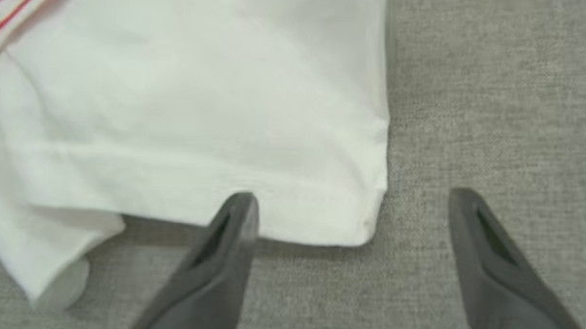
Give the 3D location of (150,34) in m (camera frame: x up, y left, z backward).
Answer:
(0.037, 0.040, -0.139)

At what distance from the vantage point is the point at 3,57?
0.15 meters

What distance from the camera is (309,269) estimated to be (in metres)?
0.13

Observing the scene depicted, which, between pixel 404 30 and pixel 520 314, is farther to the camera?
pixel 404 30

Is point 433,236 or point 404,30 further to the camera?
point 404,30

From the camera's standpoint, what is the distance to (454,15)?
0.539ft

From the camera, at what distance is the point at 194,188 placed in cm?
13.1

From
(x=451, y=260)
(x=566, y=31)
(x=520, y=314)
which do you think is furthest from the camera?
(x=566, y=31)

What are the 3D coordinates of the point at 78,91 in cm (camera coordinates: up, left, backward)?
(2.0, 6.0, -13.7)

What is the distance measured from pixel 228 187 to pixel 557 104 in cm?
9.9

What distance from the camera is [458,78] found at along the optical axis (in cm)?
14.9

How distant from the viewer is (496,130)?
0.447 feet

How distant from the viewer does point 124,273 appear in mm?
151

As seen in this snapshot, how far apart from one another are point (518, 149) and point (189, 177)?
0.09 meters

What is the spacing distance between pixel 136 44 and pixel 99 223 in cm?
5.3

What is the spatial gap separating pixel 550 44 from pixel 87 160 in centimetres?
14.5

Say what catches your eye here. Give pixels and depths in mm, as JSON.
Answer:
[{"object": "white sleeve", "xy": [200, 74], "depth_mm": 134}]

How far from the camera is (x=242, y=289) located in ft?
0.30
